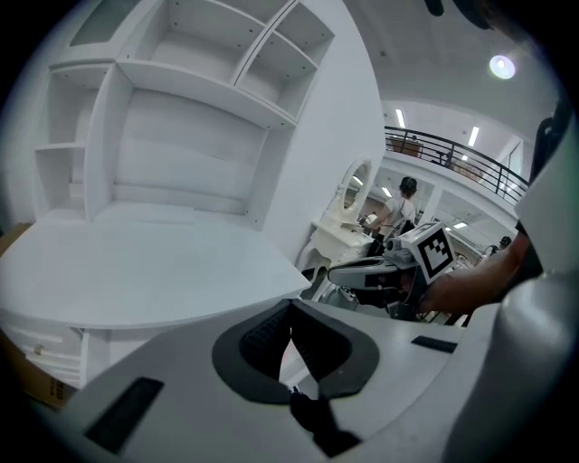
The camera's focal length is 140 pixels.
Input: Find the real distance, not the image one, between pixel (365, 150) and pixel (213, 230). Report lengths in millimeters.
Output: 1680
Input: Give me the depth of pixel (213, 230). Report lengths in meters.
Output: 0.515
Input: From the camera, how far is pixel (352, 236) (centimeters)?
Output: 131.3
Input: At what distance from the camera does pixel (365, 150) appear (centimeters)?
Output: 129.7
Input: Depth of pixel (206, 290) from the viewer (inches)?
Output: 10.4
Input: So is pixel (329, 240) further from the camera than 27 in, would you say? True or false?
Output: true
